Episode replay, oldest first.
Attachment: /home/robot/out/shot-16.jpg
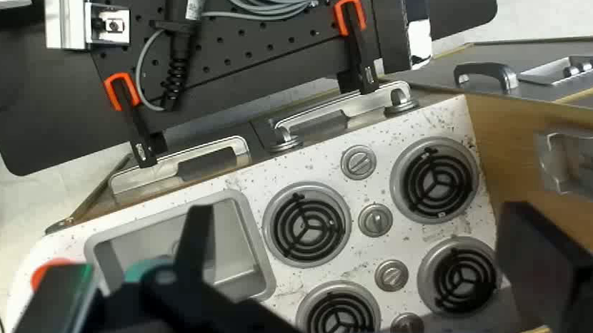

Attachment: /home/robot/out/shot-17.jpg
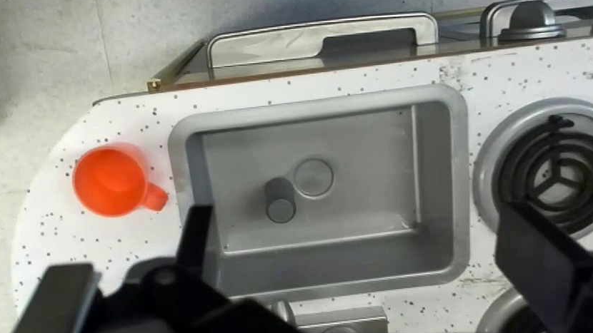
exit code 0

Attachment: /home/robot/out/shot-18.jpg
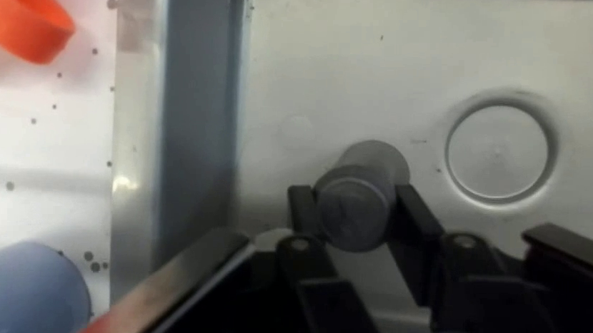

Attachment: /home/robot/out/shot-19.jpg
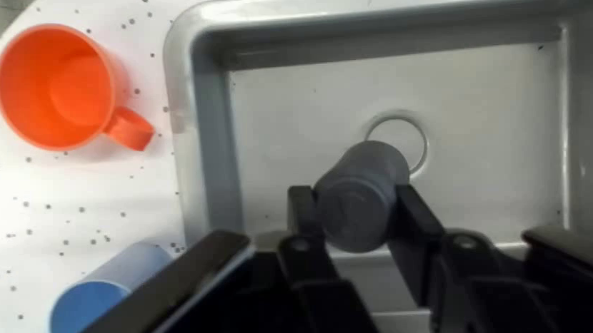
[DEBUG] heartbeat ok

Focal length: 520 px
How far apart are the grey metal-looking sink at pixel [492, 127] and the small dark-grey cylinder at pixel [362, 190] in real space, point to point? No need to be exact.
0.20 m
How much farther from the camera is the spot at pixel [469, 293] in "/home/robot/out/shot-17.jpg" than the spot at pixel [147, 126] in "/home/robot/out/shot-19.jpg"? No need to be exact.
0.22 m
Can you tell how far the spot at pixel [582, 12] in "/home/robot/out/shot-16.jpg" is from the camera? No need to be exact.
1.36 m
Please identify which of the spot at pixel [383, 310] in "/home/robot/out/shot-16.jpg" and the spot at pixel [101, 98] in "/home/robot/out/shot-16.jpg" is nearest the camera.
the spot at pixel [101, 98] in "/home/robot/out/shot-16.jpg"
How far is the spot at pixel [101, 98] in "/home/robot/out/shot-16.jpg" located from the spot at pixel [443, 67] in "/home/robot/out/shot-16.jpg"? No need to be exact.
0.68 m
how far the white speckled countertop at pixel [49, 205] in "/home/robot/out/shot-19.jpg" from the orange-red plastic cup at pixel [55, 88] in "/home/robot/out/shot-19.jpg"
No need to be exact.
0.07 m
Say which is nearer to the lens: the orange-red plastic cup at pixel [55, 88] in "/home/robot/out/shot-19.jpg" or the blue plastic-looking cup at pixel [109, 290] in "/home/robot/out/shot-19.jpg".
the blue plastic-looking cup
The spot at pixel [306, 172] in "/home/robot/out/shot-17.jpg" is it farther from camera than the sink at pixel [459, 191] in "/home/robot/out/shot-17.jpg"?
yes
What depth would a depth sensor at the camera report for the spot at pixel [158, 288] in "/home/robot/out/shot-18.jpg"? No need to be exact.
0.11 m
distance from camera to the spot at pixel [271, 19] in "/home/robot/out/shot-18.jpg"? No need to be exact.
0.21 m
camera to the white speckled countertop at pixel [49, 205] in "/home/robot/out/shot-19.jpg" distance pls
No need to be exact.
0.29 m
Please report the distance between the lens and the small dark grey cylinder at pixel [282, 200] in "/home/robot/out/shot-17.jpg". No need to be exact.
0.50 m
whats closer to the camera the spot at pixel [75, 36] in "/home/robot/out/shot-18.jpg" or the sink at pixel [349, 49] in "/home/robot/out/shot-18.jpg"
the spot at pixel [75, 36] in "/home/robot/out/shot-18.jpg"
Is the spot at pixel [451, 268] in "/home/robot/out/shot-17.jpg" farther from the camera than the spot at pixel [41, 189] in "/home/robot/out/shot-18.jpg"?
yes
